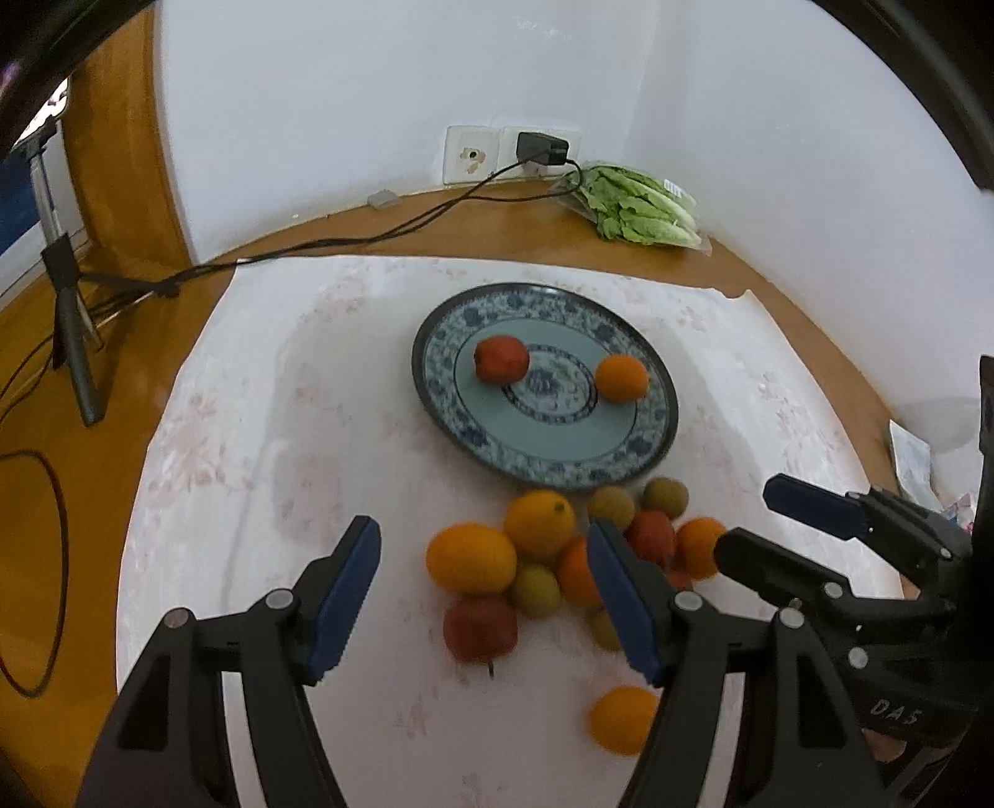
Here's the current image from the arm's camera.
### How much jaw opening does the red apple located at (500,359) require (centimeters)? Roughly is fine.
3 centimeters

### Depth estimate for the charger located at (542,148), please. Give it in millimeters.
412 millimeters

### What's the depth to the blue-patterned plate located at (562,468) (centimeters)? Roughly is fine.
20 centimeters

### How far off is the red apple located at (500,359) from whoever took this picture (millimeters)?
214 millimeters

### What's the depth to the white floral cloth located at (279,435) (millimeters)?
195 millimeters

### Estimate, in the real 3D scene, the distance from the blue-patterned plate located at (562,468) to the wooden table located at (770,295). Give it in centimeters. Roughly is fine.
53 centimeters

